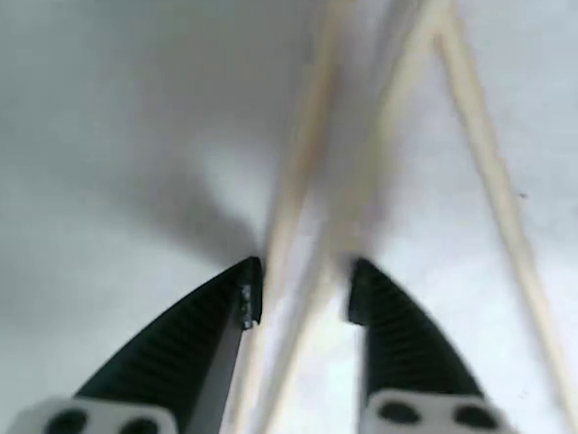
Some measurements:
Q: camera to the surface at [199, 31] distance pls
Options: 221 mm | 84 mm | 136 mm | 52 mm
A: 84 mm
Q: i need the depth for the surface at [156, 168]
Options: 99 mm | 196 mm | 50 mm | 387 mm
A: 99 mm
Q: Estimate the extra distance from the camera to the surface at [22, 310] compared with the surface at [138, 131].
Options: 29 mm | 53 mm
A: 29 mm
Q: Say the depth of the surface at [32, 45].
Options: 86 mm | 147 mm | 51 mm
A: 86 mm
